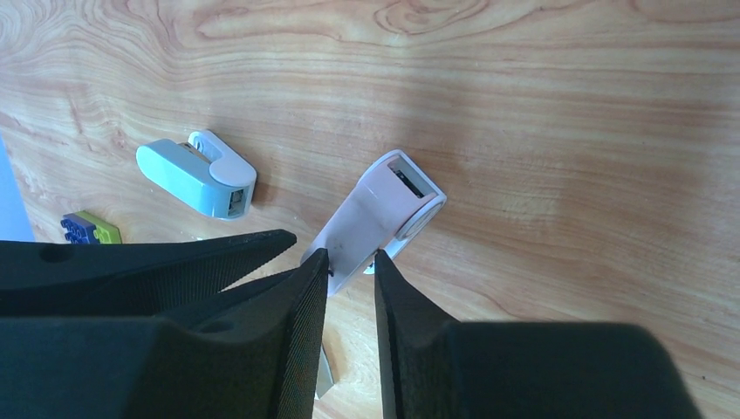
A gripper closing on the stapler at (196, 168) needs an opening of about 44 mm.
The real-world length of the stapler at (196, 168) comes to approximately 62 mm.
